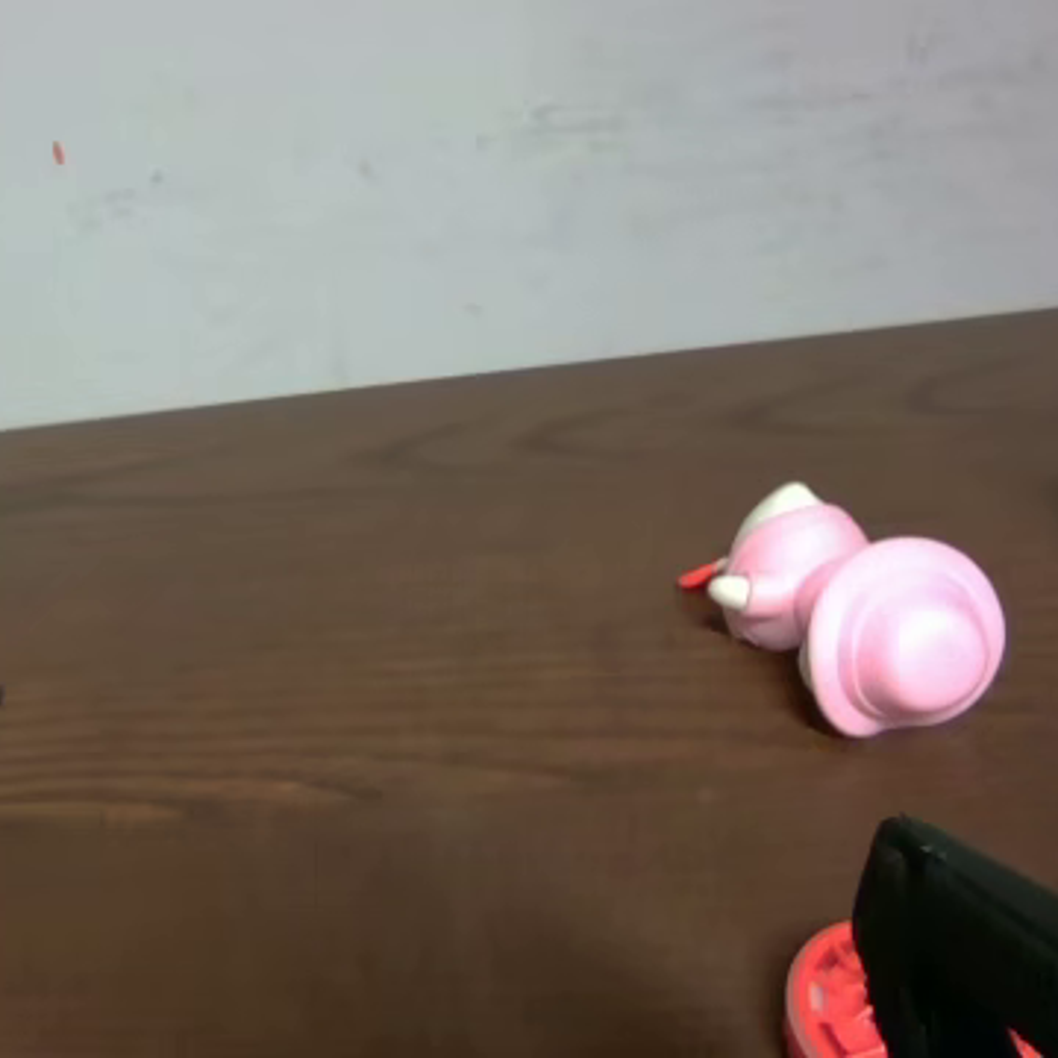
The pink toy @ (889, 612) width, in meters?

0.057 m

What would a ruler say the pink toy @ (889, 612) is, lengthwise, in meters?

0.095 m

